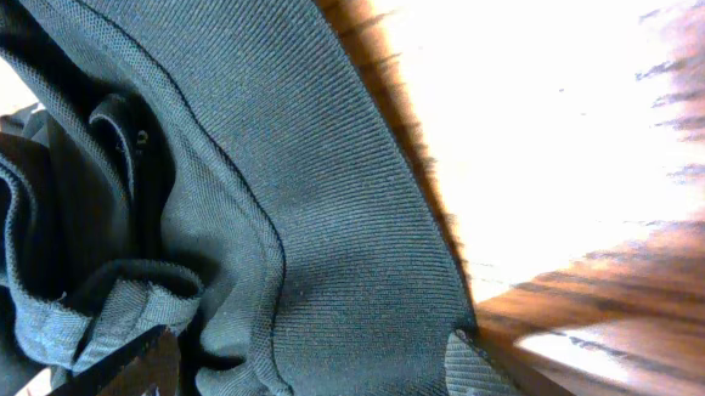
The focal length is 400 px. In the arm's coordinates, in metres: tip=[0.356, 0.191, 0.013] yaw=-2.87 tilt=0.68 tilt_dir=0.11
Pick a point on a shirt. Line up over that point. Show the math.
Shirt: at (328, 289)
Going straight down, the gripper lands at: (354, 313)
Error right in the picture ≈ -0.009 m
Error up in the picture ≈ 0.005 m
Picture right, in the arm's axes = (cos(yaw), sin(yaw)) = (cos(-2.87), sin(-2.87)) = (-0.963, -0.268)
Picture up, in the arm's axes = (-sin(yaw), cos(yaw)) = (0.268, -0.963)
Move = error right × picture right + error up × picture up = -0.009 × (-0.963, -0.268) + 0.005 × (0.268, -0.963) = (0.010, -0.002) m
Target = tip + move = (0.356, 0.191) + (0.010, -0.002) = (0.366, 0.189) m
Length of the move = √(0.010² + (-0.002)²) = 0.010 m
Lined up before moving (within 0.02 m)? 0.010 < 0.02, so yes
